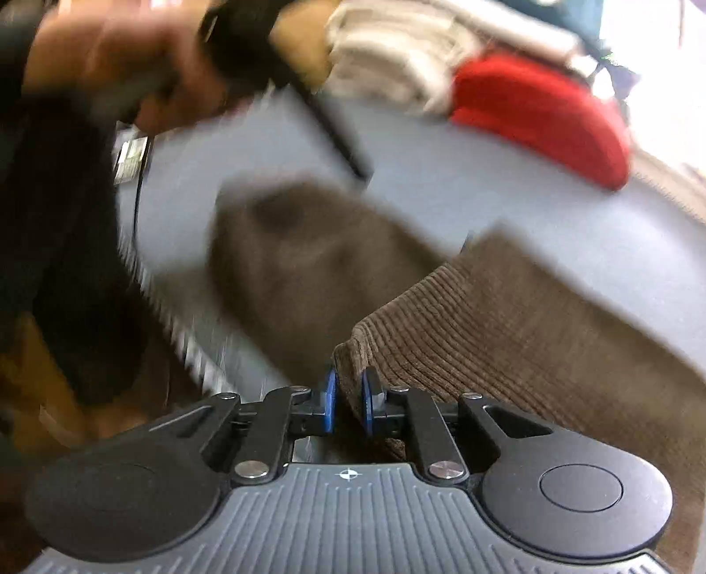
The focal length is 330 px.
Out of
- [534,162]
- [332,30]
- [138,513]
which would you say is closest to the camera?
[138,513]

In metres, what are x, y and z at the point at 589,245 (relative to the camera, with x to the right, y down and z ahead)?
(0.428, -0.096, 0.493)

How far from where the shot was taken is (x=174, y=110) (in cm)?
17.5

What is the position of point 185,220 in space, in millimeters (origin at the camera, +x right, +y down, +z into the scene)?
(-260, -118, 450)

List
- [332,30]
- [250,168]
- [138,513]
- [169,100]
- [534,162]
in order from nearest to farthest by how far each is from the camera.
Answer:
[138,513] → [169,100] → [250,168] → [534,162] → [332,30]

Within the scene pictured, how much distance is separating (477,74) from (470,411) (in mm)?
1059

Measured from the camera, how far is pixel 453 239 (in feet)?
1.508

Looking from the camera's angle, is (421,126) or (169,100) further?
(421,126)

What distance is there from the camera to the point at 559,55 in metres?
0.676

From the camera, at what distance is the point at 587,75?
0.668 m

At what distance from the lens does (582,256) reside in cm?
46.6

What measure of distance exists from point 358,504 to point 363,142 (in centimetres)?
78.3

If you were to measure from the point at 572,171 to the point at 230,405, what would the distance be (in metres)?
1.041

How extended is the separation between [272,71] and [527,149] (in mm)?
915

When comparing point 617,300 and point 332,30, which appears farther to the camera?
point 332,30

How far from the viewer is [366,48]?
0.946 m

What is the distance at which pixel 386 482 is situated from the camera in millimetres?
56

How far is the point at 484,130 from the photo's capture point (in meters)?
0.909

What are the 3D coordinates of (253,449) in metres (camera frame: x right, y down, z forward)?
(-0.022, 0.033, 0.065)

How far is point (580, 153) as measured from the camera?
0.741 metres

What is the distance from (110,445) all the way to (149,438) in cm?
1.0

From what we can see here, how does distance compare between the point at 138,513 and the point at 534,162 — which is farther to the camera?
the point at 534,162

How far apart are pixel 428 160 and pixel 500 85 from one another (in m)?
0.442
